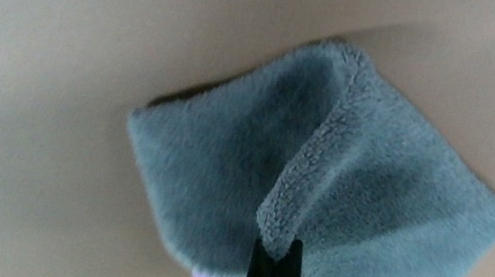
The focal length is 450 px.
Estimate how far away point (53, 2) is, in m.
0.152
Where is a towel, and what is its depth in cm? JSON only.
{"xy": [304, 149], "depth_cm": 15.3}
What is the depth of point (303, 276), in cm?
17.5
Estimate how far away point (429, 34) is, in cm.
15.3
